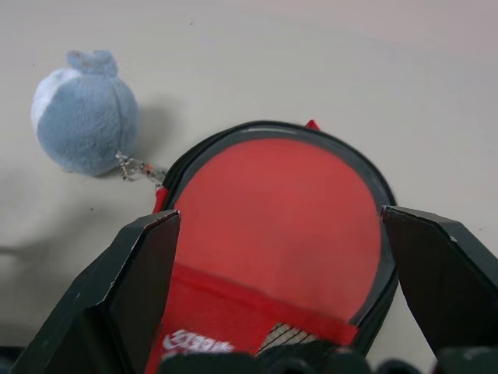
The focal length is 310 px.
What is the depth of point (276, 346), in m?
0.171
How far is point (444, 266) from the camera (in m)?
0.070
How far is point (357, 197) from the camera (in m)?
0.233
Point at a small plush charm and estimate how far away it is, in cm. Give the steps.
Pixel: (85, 108)
Edges: (59, 69), (112, 167)
Size in pixels = √((112 − 59)² + (167 − 69)²) = 111 px
Actual size ≈ 7.4 cm
Distance = focal length × actual size ÷ size in pixels = 310 × 7.4 ÷ 111 = 20.7 cm
